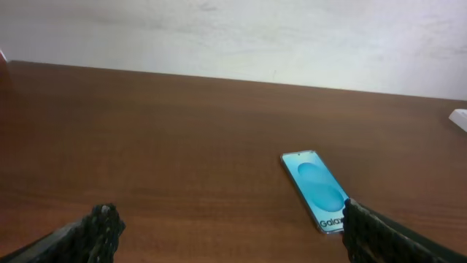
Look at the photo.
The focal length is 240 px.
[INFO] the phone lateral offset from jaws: right: 0.14 m
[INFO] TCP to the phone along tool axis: 0.20 m
